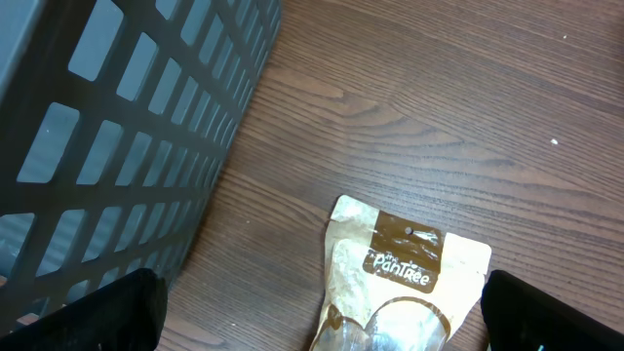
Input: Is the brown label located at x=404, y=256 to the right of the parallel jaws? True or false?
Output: true
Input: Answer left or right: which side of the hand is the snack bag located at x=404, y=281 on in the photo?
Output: right
